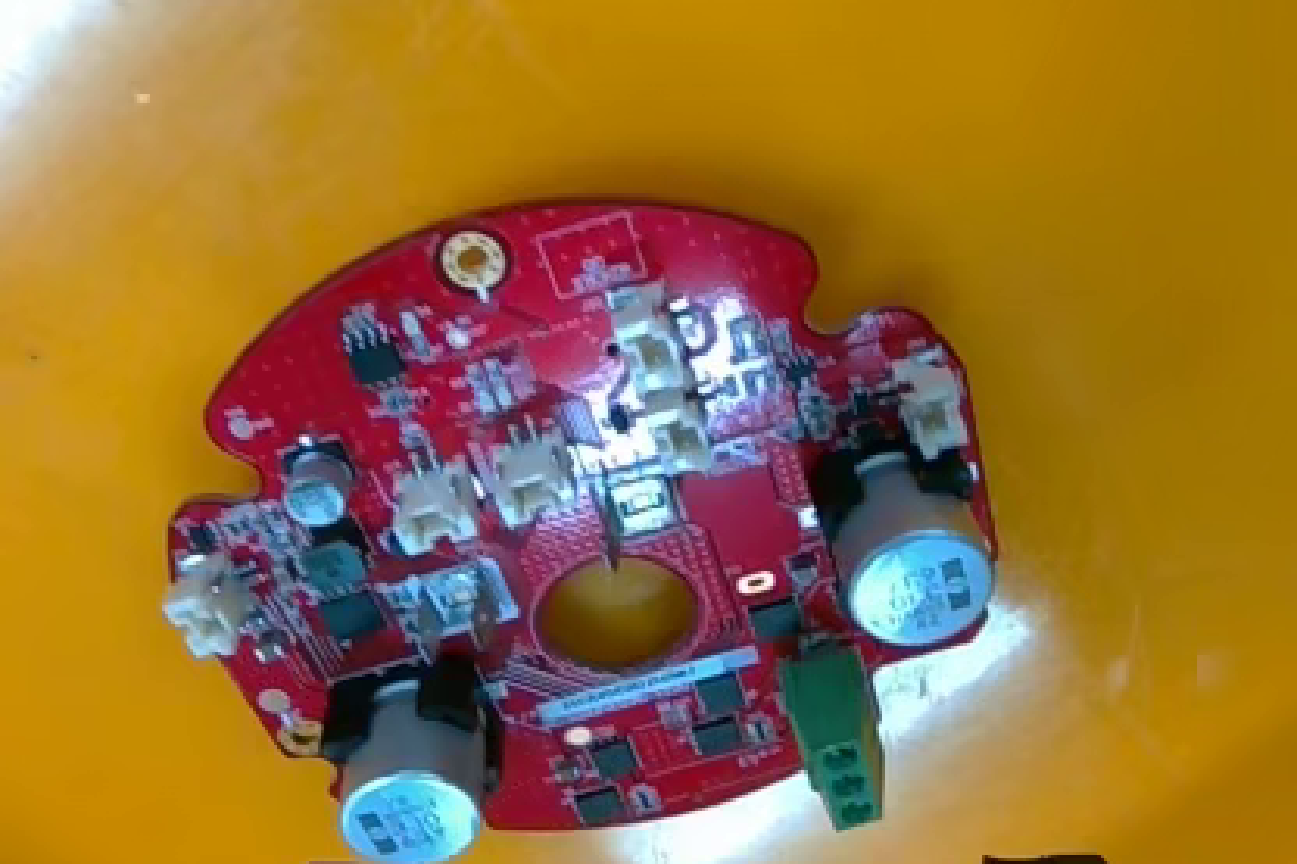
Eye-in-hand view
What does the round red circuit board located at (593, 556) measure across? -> 0.093 metres
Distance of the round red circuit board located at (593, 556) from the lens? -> 0.139 metres
